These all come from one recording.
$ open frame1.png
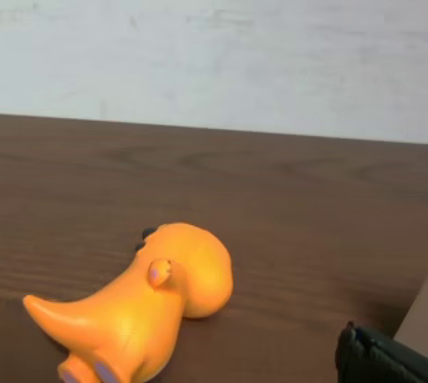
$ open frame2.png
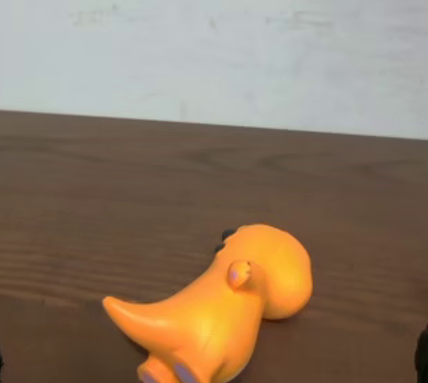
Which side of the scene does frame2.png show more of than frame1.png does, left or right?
Left
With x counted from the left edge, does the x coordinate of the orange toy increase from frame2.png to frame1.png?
No
